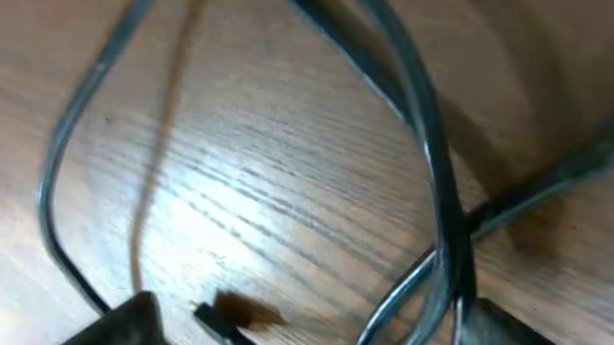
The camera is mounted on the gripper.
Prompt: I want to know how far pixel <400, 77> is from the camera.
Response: 11.4cm

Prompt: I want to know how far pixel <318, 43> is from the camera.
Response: 12.7cm

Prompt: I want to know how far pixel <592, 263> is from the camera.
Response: 9.9cm

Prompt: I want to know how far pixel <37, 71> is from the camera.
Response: 22.3cm

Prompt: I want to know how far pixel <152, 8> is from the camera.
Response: 16.5cm

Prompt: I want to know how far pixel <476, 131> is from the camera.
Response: 10.7cm

